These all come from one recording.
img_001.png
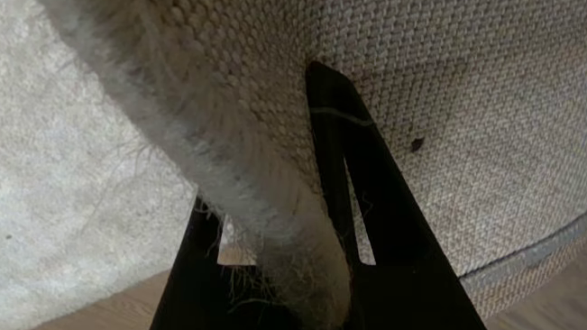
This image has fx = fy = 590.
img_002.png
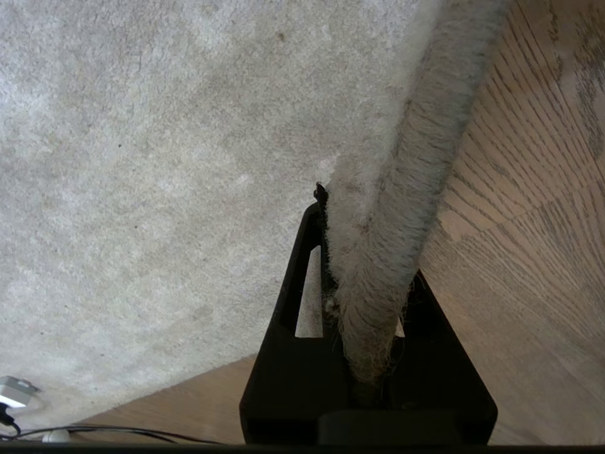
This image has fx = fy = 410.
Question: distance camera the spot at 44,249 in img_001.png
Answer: Looking through the camera, the spot at 44,249 in img_001.png is about 503 millimeters away.

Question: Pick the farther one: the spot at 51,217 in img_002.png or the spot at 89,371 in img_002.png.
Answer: From the camera's viewpoint, the farther of the spot at 51,217 in img_002.png and the spot at 89,371 in img_002.png is the spot at 89,371 in img_002.png.

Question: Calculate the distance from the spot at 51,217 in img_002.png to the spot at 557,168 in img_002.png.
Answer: The distance from the spot at 51,217 in img_002.png to the spot at 557,168 in img_002.png is 437 millimeters.

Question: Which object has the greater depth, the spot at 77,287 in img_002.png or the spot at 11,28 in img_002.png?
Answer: Checking the spot at 77,287 in img_002.png against the spot at 11,28 in img_002.png, the farther from the camera turns out to be the spot at 77,287 in img_002.png.

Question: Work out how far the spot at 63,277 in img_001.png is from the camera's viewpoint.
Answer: The distance between the lens and the spot at 63,277 in img_001.png is 548 millimeters.

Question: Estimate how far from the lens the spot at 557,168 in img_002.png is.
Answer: The range from the camera to the spot at 557,168 in img_002.png is 310 millimeters.

